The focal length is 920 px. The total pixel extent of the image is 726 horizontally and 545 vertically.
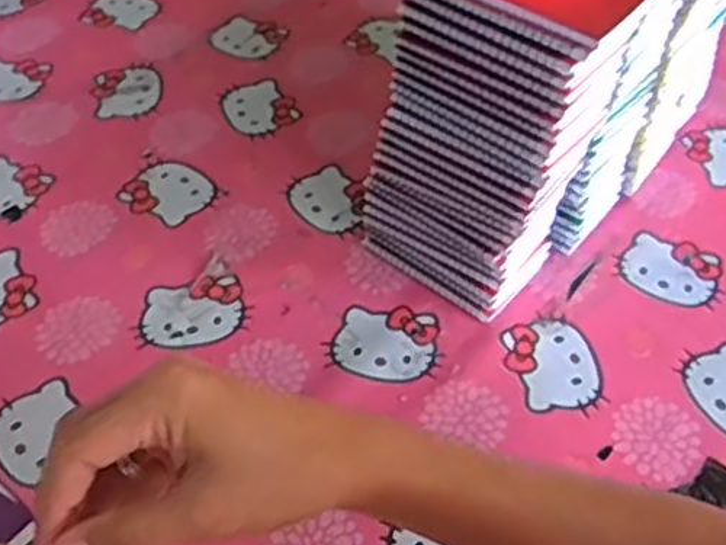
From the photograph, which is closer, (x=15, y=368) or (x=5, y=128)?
(x=15, y=368)

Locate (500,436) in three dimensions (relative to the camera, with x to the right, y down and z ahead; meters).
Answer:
(0.102, 0.121, 0.704)

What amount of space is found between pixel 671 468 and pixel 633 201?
0.280 meters

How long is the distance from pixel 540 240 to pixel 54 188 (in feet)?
1.497

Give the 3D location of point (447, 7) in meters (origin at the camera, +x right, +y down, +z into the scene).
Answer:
(0.056, -0.173, 0.587)

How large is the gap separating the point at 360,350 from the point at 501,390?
11.5cm

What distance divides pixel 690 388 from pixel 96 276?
0.498 meters

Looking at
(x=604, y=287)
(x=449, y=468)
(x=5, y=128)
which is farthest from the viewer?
(x=5, y=128)

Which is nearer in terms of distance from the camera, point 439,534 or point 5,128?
point 439,534

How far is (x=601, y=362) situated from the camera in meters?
0.754

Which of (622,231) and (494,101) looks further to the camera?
(622,231)

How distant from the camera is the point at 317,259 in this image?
807 mm

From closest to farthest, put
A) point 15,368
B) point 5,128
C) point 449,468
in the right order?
point 449,468
point 15,368
point 5,128

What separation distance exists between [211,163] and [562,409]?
40.3 centimetres

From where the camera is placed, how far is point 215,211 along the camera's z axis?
0.846 m

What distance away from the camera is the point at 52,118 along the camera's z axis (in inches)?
36.59

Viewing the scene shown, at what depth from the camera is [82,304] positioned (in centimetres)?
76.9

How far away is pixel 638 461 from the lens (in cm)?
69.7

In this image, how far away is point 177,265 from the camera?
79.8cm

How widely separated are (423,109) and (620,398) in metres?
0.276

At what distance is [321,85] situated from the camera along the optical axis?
97.5cm

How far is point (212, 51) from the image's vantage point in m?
1.012

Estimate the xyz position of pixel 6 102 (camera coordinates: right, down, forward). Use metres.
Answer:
(-0.374, -0.178, 0.940)
